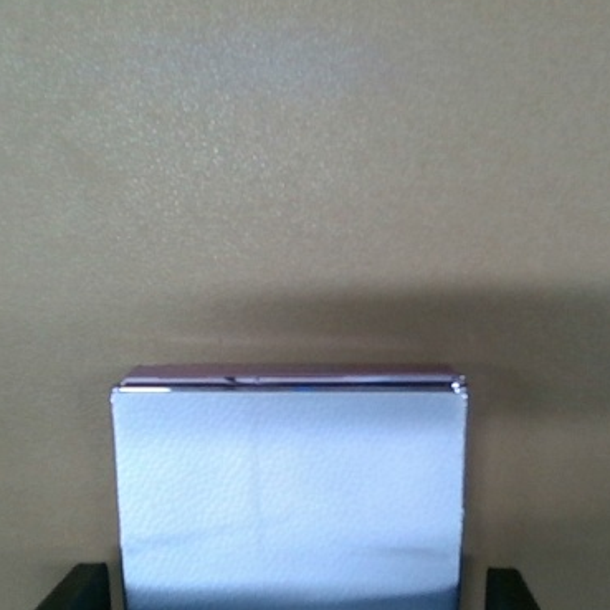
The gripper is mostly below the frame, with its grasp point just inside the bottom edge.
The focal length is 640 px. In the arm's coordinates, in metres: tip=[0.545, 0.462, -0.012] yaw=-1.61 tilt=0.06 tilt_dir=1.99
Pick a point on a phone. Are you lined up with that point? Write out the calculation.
Phone: pixel (290, 548)
Spot straight below the gripper: (304, 584)
Offset right in the picture ~ 0.001 m
Offset up in the picture ~ 0.024 m
Picture right, in the arm's axes = (cos(yaw), sin(yaw)) = (cos(-1.61), sin(-1.61)) = (-0.039, -0.999)
Picture up, in the arm's axes = (-sin(yaw), cos(yaw)) = (0.999, -0.039)
Move = offset right * picture right + offset up * picture up = 0.001 * (-0.039, -0.999) + 0.024 * (0.999, -0.039) = (0.024, -0.002) m
Target = tip + move = (0.545, 0.462) + (0.024, -0.002) = (0.569, 0.460) m
Distance to move = sqrt(0.024**2 + (-0.002)**2) = 0.024 m
Lined up (within 0.02 m)? 0.024 >= 0.02, so no
